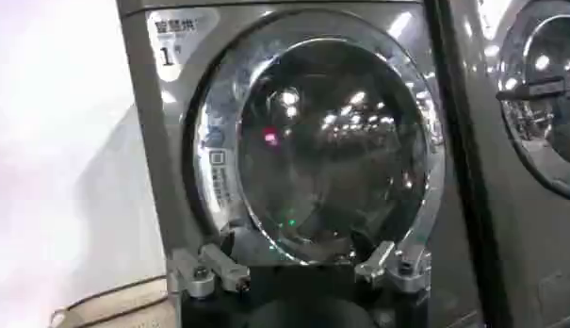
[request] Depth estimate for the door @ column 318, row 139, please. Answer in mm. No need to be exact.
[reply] 618
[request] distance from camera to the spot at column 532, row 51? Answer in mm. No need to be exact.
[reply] 796
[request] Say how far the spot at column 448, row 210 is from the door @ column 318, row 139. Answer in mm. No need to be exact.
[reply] 328
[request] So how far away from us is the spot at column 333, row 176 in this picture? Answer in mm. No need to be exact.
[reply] 619
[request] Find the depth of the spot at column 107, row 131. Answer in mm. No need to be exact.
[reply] 1156
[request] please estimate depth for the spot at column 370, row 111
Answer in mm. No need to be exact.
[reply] 647
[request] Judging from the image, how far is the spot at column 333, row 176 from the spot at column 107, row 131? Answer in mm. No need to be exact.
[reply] 944
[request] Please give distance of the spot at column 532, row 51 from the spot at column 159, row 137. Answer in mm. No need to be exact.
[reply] 918
